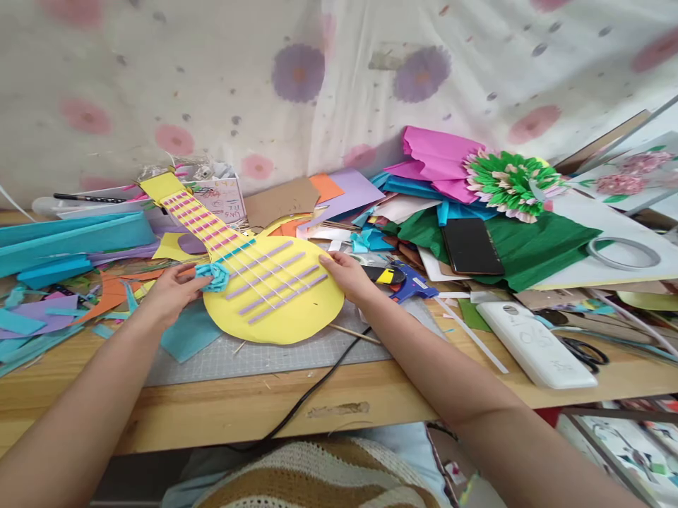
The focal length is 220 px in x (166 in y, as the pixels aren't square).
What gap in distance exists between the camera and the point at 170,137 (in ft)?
1.265

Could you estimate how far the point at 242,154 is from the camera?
45.9cm

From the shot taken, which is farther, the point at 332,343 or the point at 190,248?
the point at 190,248

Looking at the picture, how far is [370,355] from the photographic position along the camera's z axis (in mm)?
339

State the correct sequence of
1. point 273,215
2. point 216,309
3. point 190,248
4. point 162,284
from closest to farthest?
point 162,284 → point 216,309 → point 190,248 → point 273,215

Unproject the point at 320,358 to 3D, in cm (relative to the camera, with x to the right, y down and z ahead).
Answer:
(-2.8, 19.6, 31.9)

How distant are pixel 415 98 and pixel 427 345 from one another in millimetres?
558

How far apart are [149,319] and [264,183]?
0.460 meters

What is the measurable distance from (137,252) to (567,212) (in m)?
0.865

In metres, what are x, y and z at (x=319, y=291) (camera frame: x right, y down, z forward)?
(-0.032, 0.077, 0.347)

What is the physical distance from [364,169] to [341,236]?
0.242m

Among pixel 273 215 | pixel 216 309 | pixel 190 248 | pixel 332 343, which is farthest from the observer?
pixel 273 215

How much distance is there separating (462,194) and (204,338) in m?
0.577

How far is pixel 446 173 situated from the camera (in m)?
0.511

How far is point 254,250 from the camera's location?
344mm

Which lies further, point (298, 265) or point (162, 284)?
point (298, 265)

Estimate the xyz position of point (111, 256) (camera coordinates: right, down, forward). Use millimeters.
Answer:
(-433, 5, 354)

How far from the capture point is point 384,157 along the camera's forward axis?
56.0cm

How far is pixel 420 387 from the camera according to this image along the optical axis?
0.298 meters

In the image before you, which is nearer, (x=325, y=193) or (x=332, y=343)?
(x=332, y=343)

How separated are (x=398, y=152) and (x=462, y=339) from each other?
0.517 meters

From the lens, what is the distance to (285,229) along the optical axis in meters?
0.490

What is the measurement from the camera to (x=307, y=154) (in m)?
0.495
